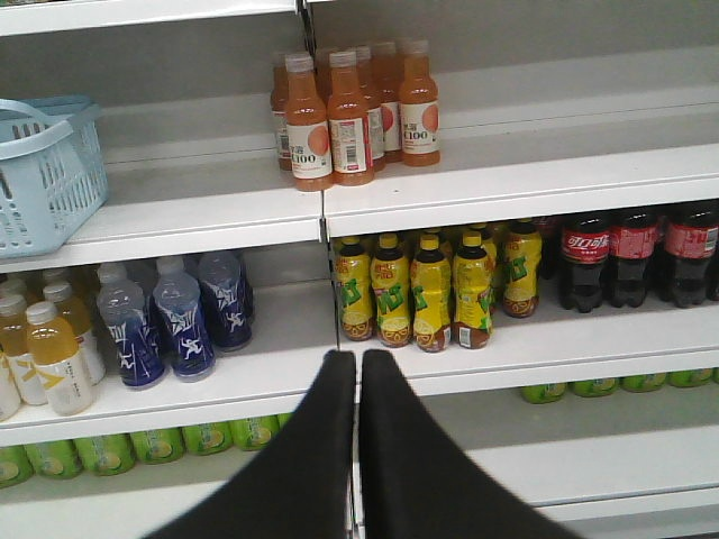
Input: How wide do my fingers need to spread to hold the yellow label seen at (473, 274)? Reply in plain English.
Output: I'd estimate 5.4 centimeters.
